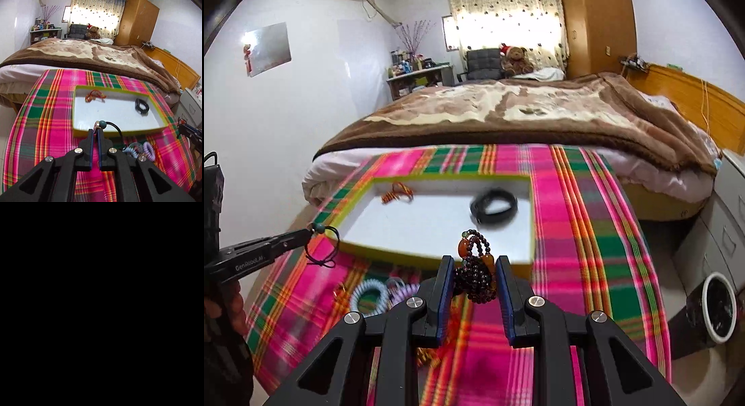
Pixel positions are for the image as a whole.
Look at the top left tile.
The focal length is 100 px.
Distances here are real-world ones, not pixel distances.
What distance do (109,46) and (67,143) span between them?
186.2cm

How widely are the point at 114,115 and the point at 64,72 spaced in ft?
0.88

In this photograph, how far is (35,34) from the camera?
4.918 ft

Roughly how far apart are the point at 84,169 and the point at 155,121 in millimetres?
307

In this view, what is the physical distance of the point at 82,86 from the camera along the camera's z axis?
0.28 metres

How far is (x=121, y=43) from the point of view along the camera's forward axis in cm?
195.5

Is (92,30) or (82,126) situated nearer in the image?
(82,126)

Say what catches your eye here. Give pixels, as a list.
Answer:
- black cord bracelet (102, 125)

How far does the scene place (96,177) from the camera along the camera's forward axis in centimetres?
13.3

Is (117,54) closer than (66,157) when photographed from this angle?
No

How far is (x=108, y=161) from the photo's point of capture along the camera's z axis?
0.208 ft

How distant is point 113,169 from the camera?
0.06 m

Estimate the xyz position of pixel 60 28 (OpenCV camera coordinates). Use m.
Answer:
(-0.989, -1.920, 1.781)

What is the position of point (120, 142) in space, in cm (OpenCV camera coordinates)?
(4.7, 9.5, 20.4)

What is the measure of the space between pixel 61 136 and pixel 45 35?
2572mm

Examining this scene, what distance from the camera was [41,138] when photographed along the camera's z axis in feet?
0.51

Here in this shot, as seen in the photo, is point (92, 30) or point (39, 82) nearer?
point (39, 82)

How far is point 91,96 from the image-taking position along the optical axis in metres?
0.29
